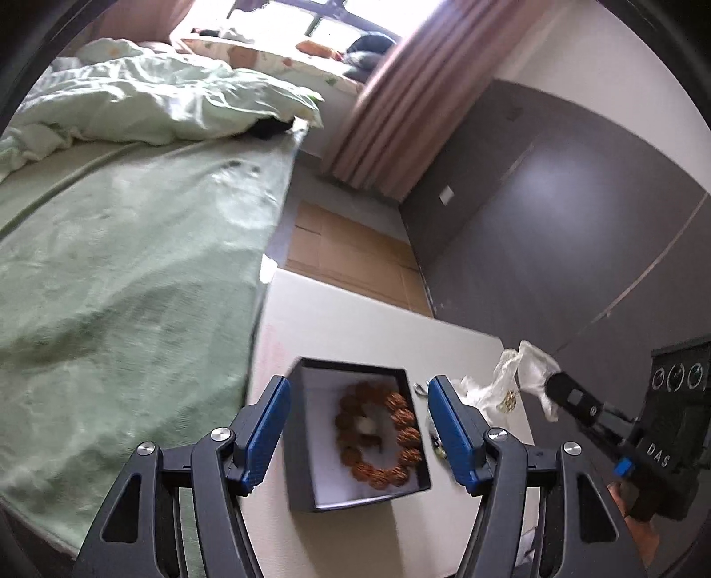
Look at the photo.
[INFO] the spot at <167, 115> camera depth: 13.0 inches.
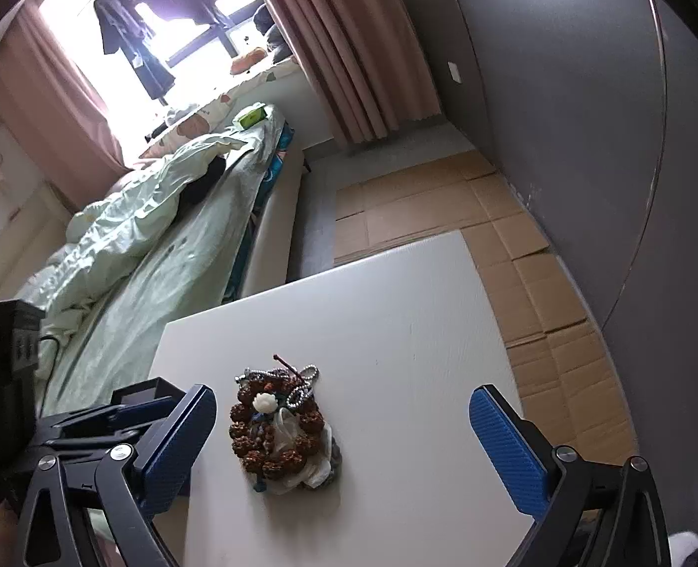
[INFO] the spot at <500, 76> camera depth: 25.2 inches.
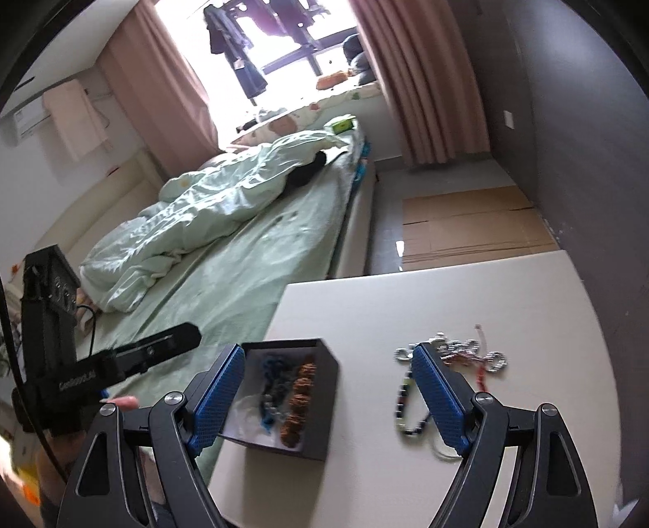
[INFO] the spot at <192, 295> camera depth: 21.3 inches.
